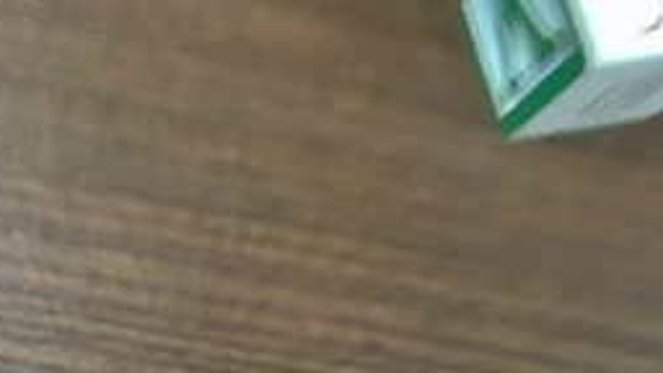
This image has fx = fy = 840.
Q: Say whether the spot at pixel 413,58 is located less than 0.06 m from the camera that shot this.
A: No
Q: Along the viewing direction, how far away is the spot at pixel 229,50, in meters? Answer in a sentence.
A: The camera is separated from the spot at pixel 229,50 by 0.139 m.
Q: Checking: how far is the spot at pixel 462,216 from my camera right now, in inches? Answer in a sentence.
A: Looking through the camera, the spot at pixel 462,216 is about 5.4 in away.
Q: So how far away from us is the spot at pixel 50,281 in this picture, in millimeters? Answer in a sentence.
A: The camera sees the spot at pixel 50,281 at a depth of 119 mm.
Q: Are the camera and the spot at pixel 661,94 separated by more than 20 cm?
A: No
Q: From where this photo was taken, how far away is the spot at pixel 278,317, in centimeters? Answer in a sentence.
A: The spot at pixel 278,317 lies at roughly 12.5 cm from the camera.
